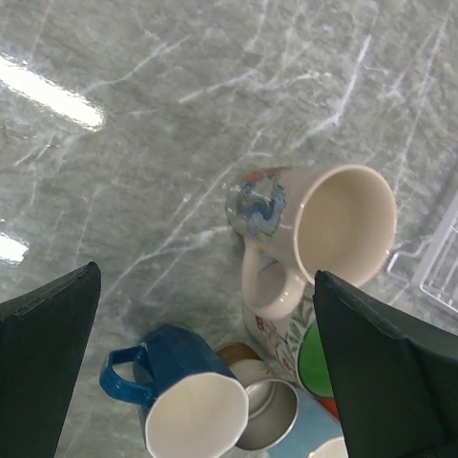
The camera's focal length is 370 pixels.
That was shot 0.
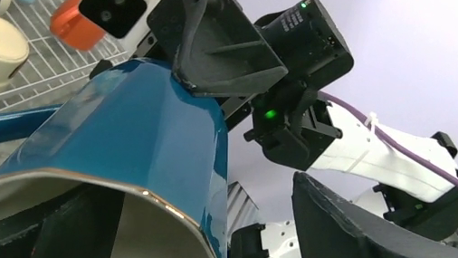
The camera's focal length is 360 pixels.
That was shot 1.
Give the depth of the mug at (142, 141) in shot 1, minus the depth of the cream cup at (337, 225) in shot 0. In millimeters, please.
-210 mm

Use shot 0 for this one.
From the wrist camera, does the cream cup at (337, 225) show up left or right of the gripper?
Right

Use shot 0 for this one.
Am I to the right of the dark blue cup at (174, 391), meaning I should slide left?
Yes

